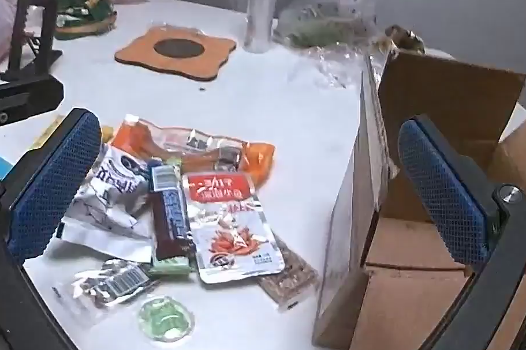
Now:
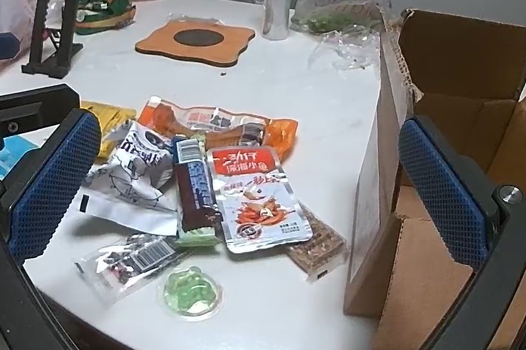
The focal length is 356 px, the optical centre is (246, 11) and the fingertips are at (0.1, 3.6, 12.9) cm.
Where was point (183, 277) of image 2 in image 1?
[156, 305]
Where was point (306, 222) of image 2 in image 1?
[279, 254]
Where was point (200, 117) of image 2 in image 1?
[176, 139]
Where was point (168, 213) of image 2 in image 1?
[142, 240]
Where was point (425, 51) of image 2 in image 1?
[405, 96]
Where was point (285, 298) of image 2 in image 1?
[255, 328]
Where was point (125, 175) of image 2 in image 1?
[99, 204]
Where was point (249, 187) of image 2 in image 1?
[223, 215]
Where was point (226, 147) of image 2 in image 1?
[202, 172]
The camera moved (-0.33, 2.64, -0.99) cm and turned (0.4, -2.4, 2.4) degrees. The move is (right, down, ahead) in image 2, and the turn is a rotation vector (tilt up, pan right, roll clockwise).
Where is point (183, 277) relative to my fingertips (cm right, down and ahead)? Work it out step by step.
Same point in image 1: (156, 305)
Lens distortion: too large to triangulate
Estimated depth ≈ 18.4 cm
Right of the camera ≈ -4.2 cm
Down from the camera ≈ 17.7 cm
Offset = (right, down, depth) − fingertips = (-4.2, 17.7, 18.4) − (0.1, 3.6, 12.9) = (-4.3, 14.1, 5.5) cm
Is that point where the fingertips would close? no
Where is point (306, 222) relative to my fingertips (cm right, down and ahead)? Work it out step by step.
Same point in image 1: (279, 254)
Lens distortion: too large to triangulate
Estimated depth ≈ 24.0 cm
Right of the camera ≈ 4.7 cm
Down from the camera ≈ 16.6 cm
Offset = (right, down, depth) − fingertips = (4.7, 16.6, 24.0) − (0.1, 3.6, 12.9) = (4.6, 13.0, 11.1) cm
Is that point where the fingertips would close? no
